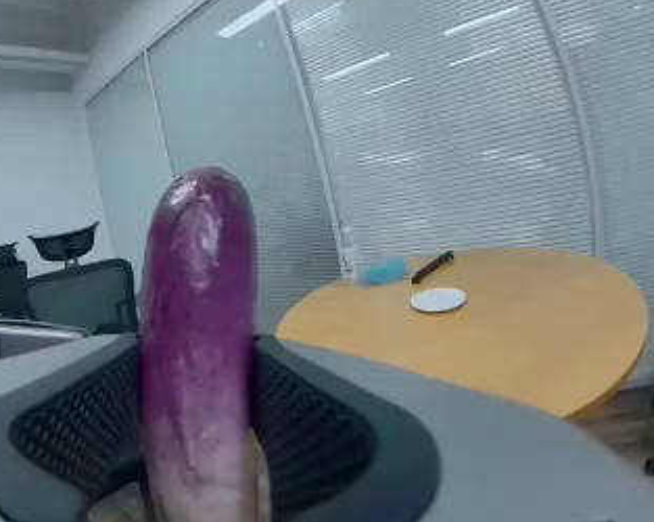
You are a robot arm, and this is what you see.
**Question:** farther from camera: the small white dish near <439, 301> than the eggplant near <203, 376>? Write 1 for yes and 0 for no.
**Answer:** 1

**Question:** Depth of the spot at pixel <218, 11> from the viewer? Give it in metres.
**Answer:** 1.418

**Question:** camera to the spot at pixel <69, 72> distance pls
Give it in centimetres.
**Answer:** 190.4

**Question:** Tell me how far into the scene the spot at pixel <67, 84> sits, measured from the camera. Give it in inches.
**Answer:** 80.2

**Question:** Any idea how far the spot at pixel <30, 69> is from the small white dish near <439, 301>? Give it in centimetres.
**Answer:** 362.4

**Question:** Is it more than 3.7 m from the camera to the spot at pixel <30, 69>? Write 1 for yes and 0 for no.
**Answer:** 0

